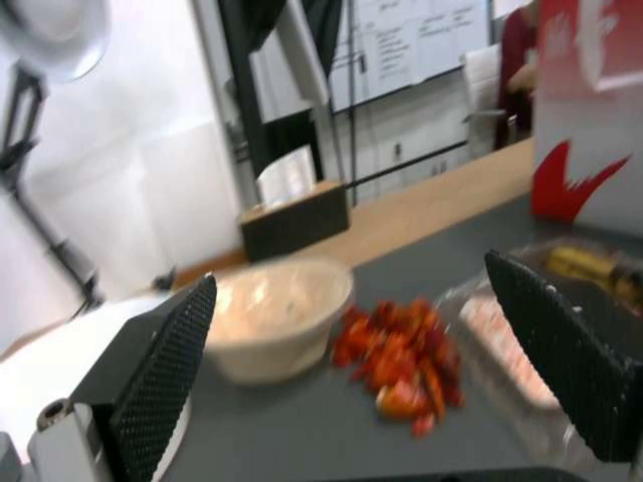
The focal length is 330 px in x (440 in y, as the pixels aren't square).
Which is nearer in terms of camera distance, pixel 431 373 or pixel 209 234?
pixel 431 373

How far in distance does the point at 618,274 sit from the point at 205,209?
63.8cm

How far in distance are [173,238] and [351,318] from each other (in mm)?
428

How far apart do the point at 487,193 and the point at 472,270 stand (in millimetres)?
253

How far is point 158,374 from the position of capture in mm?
83

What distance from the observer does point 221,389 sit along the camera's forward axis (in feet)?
1.347

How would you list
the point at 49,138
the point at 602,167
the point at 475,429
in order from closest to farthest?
1. the point at 475,429
2. the point at 602,167
3. the point at 49,138

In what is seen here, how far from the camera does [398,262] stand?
1.775ft

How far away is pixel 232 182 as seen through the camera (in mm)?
671

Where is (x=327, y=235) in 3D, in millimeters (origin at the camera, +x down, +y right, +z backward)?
(-18, 15, -696)

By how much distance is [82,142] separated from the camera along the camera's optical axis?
1.949ft

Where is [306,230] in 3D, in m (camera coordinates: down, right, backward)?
(-0.025, -0.030, -0.676)

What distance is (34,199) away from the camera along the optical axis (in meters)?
0.604

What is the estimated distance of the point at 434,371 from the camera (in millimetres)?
330

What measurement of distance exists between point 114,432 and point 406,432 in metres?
0.287

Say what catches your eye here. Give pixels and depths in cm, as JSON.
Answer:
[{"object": "beige shallow bowl", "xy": [280, 314], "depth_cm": 43.2}]

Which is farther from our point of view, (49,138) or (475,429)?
(49,138)

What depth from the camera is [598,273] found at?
317 mm
